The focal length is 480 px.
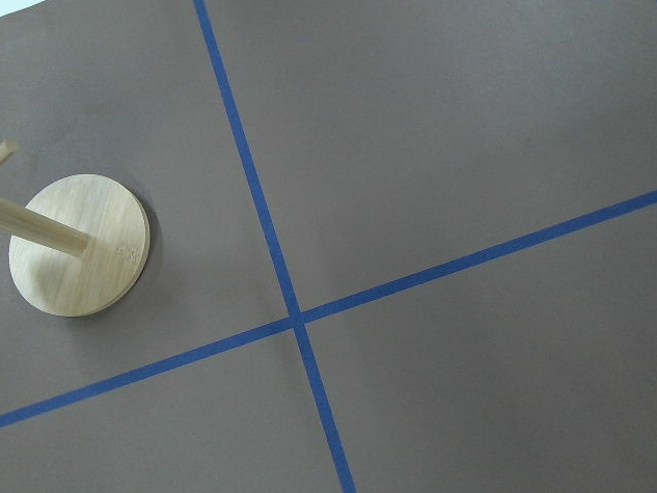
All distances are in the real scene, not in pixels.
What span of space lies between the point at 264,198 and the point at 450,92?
19.1 cm

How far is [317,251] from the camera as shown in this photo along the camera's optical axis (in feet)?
1.35

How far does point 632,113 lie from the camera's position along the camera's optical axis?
0.41 metres

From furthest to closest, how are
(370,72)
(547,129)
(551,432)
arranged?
(370,72), (547,129), (551,432)

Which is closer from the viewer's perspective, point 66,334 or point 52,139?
point 66,334

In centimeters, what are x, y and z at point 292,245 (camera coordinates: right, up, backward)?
(-3.1, 0.1, -41.4)

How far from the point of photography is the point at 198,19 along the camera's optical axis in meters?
0.47

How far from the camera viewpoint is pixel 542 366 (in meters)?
0.37

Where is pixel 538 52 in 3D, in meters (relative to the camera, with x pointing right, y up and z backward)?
(0.187, 0.173, -0.430)

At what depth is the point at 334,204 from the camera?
41.8 centimetres

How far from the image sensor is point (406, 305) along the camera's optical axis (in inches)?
15.49

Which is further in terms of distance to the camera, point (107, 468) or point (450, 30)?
point (450, 30)

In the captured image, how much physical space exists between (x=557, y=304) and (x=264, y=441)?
0.842 ft

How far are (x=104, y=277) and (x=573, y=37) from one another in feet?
1.51

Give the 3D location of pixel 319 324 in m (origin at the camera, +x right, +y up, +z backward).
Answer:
(-0.008, -0.064, -0.397)

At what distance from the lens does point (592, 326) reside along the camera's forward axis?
37.5 centimetres

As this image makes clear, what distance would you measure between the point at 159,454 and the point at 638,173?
17.87 inches

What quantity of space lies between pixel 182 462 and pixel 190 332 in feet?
0.34

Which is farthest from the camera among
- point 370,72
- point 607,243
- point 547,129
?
point 370,72

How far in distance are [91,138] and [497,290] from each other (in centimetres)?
39.1

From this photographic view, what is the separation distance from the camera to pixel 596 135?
40.8 centimetres

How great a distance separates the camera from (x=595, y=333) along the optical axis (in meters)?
0.37
